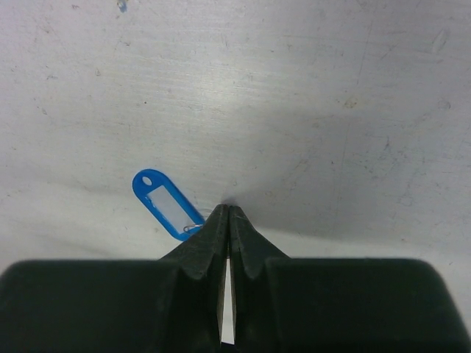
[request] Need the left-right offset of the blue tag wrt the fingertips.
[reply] left by 39 mm
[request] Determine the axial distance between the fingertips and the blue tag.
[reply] 12 mm
